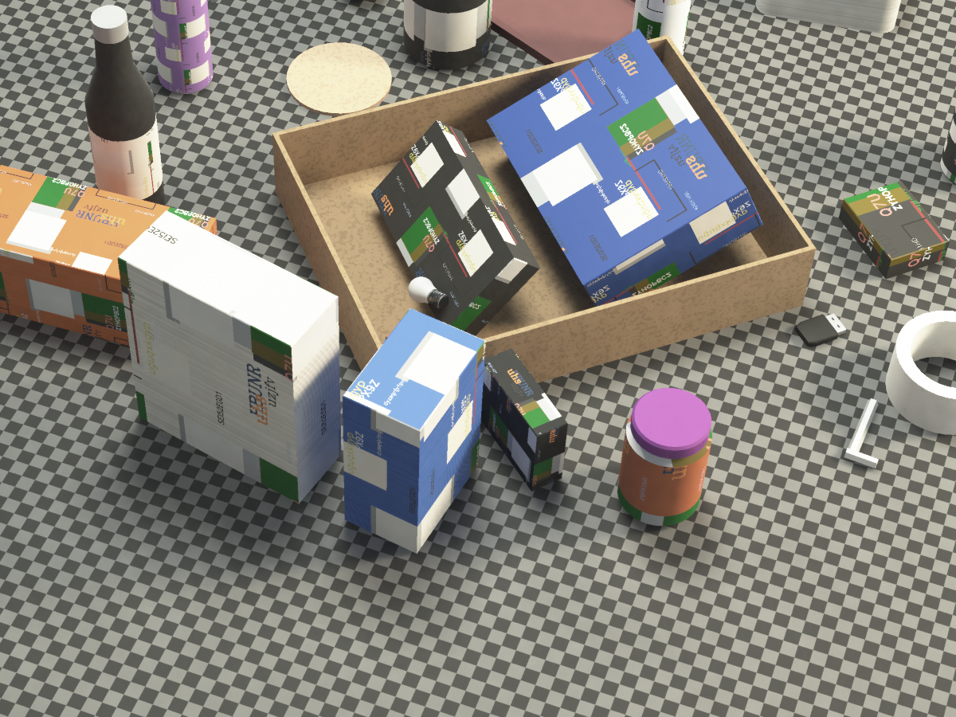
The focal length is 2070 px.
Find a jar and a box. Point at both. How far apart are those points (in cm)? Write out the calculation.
Jar: at (664, 456), depth ~ 163.7 cm
Box: at (624, 172), depth ~ 184.5 cm
Difference across the image ~ 24.4 cm
Depth difference = 184.5 - 163.7 = 20.8 cm
Total distance = sqrt(difference across the image**2 + depth difference**2) = sqrt(24.4**2 + 20.8**2) = 32.1 cm
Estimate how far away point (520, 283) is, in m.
1.793
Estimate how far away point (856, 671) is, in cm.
162.6
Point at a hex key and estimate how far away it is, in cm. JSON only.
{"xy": [860, 436], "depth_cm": 176.8}
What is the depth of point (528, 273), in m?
1.788
